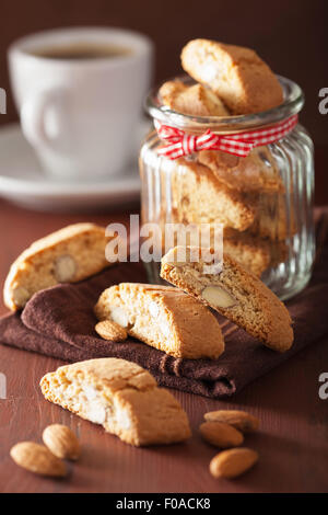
What's the 3D distance the toasted cookie slice at 118,400 to the spot at 189,119? Use centimetres. 14.5 cm.
What's the 3D distance the almond at 37,459 to the red and white checkered ribbon at 220,141? Use centimetres. 17.4 cm.
What's the 3D distance the white coffee cup at 81,99 to the spot at 190,230? Use centimetres. 16.4 cm.
What's the 3D distance the spot at 245,390 to the spot at 215,90? Use centimetres. 14.4 cm.
If I'm looking through this camera, how far away is the toasted cookie slice at 118,400? Use centimetres. 50.4 cm.
At what distance from the camera does the spot at 190,230 appear? Use centimetres. 60.0 cm.
